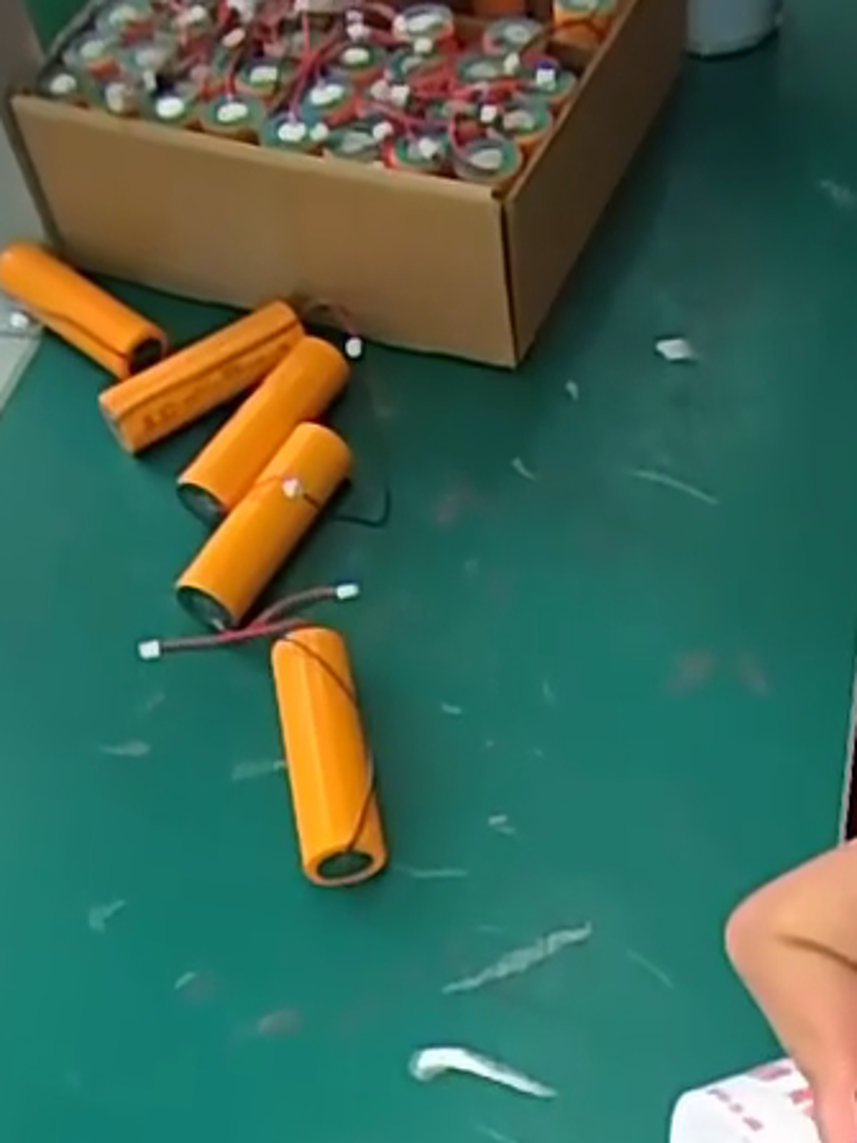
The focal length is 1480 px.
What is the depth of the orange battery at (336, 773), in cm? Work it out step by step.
Edges: (306, 625), (348, 886)
Actual span ~ 7.3 cm
Apparent span = sqrt((348 - 306)**2 + (886 - 625)**2) = 264 px
Distance = focal length * actual span / apparent span = 1480 * 7.3 / 264 = 40.9 cm
